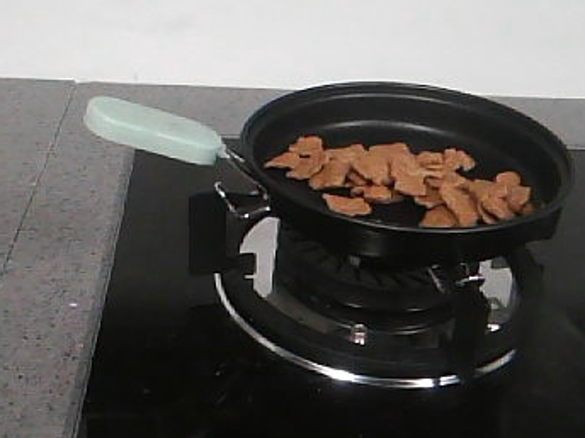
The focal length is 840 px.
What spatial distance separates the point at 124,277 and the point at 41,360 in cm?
7.4

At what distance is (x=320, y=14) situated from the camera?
66.9 cm

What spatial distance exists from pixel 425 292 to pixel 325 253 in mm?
55

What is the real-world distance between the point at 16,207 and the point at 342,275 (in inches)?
8.81

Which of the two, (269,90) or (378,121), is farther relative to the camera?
(269,90)

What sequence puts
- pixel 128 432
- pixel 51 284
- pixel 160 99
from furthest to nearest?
pixel 160 99, pixel 51 284, pixel 128 432

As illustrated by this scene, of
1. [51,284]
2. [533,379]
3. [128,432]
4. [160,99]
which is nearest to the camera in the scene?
[533,379]

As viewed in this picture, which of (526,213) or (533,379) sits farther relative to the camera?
(526,213)

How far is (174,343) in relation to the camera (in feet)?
1.37

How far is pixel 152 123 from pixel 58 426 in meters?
0.14

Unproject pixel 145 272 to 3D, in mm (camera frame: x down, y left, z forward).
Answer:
(30, 83, 467)

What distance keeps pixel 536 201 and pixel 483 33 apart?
303 mm

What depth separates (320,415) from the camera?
382mm

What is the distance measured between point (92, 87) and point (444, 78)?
29.2 cm

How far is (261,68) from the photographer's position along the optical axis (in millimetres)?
692

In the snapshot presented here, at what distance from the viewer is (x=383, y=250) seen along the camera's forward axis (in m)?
0.36

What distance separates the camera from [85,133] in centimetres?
60.8

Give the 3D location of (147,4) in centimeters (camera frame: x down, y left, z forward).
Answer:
(-17.0, 11.5, 65.4)

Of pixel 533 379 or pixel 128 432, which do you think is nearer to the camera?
pixel 533 379

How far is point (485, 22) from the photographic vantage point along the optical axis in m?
0.68

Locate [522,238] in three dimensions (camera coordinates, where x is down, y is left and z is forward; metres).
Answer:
(0.008, -0.101, 0.377)

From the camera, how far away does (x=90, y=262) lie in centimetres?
47.6

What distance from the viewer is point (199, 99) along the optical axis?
2.212ft
